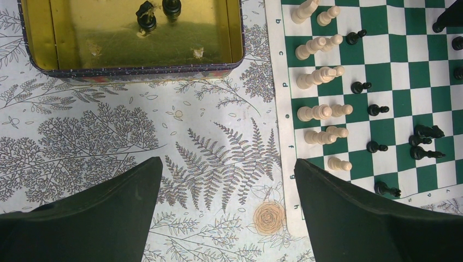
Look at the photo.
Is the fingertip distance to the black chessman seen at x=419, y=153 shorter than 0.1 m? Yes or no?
No
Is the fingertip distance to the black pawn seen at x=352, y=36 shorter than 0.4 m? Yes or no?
Yes
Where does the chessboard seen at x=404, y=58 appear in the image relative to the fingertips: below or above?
Above
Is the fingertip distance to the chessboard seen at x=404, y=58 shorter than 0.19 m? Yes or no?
No
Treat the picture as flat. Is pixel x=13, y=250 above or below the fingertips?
Below
